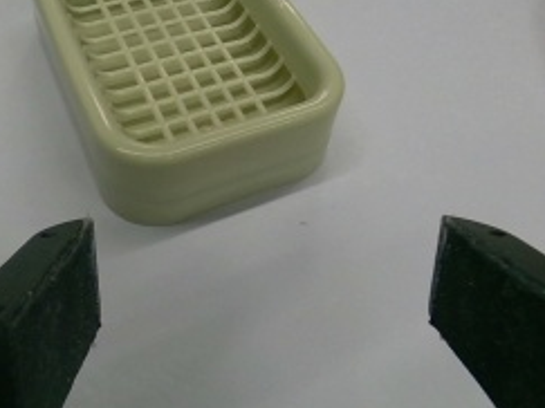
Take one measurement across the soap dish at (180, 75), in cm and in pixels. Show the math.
Actual size ≈ 8.4 cm
Opposite edges: (67, 99), (301, 20)
Apparent size = √((301 - 67)² + (99 - 20)²) = 247 px
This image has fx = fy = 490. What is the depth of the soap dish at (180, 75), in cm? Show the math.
Depth = focal length · actual size / apparent size = 490 · 8.4 / 247 = 16.7 cm
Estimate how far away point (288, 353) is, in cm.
14.2
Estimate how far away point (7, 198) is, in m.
0.163
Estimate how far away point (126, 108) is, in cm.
16.9
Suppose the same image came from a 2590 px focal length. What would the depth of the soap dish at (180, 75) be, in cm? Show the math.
Depth = focal length · actual size / apparent size = 2590 · 8.4 / 247 = 88.1 cm
